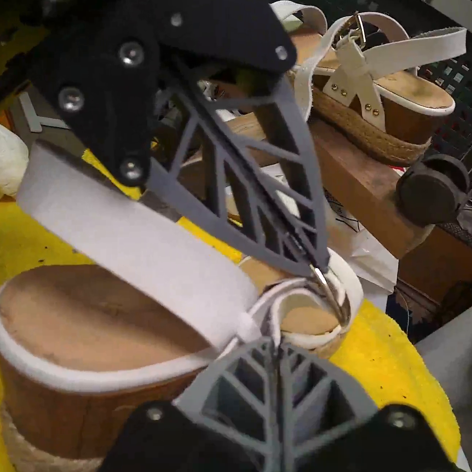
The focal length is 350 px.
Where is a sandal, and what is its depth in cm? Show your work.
Position in the image: (371, 93)
Endpoints: (348, 138), (371, 12)
Apparent span = sqrt((371 - 348)^2 + (138 - 12)^2) = 128 px
True span: about 10.4 cm
Distance from the camera = focal length * true span / apparent span = 350 * 10.4 / 128 = 28.4 cm
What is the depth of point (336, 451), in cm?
6.1
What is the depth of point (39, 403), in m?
0.082
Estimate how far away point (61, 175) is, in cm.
8.4
